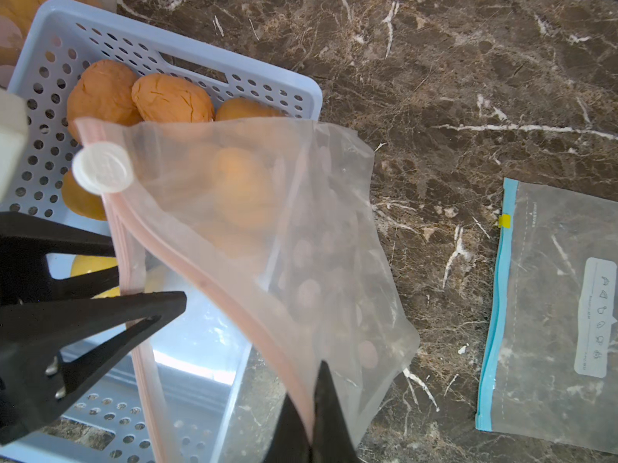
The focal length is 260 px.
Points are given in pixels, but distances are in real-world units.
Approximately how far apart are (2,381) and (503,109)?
0.455 meters

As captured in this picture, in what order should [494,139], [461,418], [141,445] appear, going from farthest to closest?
[494,139] > [461,418] > [141,445]

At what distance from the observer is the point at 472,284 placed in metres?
0.299

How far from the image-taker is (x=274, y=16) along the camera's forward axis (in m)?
0.314

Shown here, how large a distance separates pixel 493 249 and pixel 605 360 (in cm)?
17.0

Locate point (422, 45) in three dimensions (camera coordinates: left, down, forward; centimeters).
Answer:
(-14.0, -21.4, 31.7)

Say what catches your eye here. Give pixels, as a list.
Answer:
- bag [281, 224]

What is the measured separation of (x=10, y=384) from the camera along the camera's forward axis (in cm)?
10.0

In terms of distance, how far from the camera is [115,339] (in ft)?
0.475

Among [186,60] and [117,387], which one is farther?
[117,387]

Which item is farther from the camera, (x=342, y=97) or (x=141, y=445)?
(x=342, y=97)

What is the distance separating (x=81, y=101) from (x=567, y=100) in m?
0.540

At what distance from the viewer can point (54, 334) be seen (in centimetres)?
10.4

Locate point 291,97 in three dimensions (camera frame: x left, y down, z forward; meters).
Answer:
(0.016, -0.115, 0.237)

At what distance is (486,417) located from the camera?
285 millimetres

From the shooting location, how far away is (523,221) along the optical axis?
30.0 cm

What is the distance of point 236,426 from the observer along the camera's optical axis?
0.281 meters

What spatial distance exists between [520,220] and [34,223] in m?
0.425
